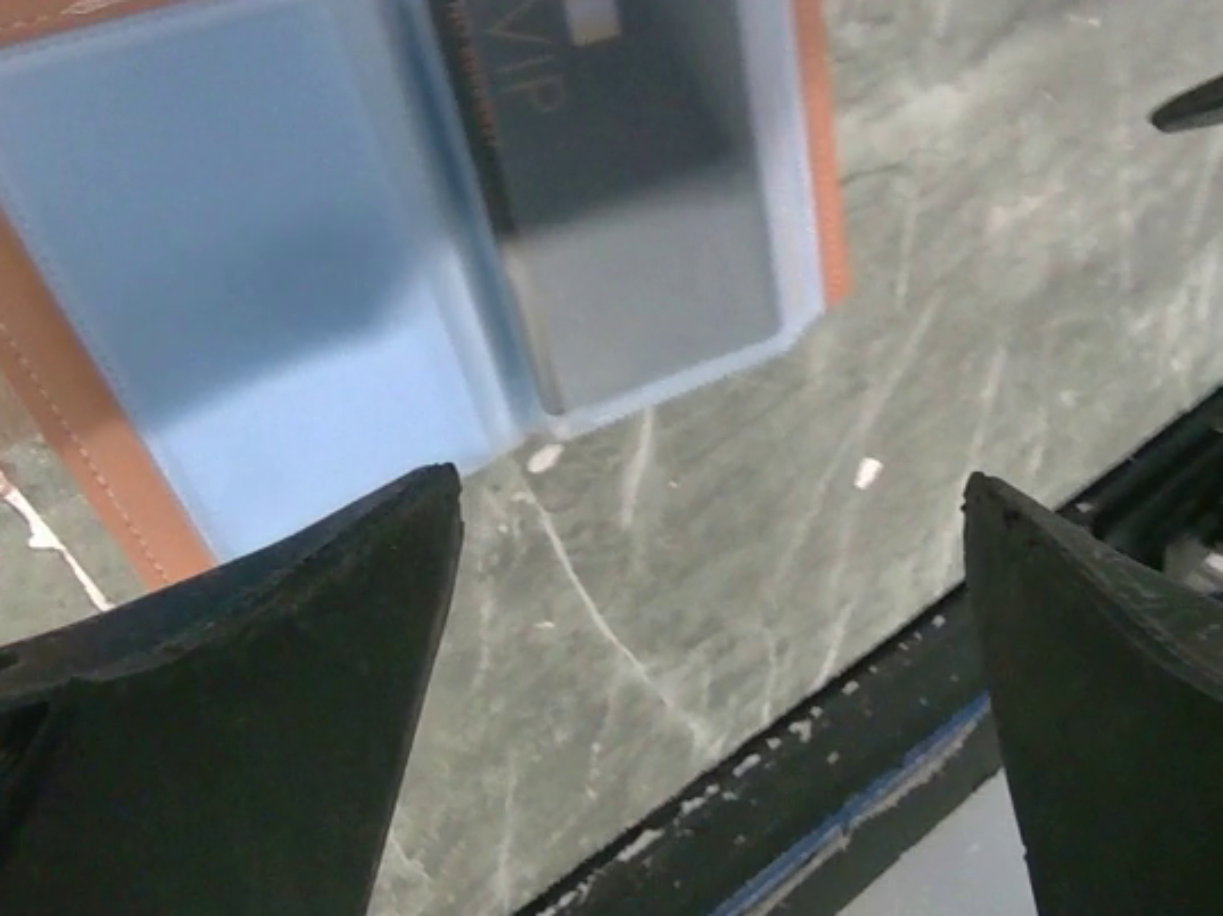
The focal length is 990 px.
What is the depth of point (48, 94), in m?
0.14
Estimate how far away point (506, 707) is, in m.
0.24
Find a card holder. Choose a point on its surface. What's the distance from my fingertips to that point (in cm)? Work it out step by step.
Where the fingertips would meet: pixel (708, 491), depth ≈ 14.9 cm
Card holder: pixel (399, 187), depth ≈ 16.6 cm
Forward = object depth − fingertip depth = 16.6 − 14.9 = 1.7 cm
Right of the fingertips ≈ -5.3 cm
Down from the fingertips ≈ -4.9 cm
Distance = √(forward² + right² + down²) = √(1.7² + (-5.3)² + (-4.9)²) = 7.4 cm
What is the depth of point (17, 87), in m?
0.13
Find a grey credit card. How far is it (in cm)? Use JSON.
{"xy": [586, 33], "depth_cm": 16.7}
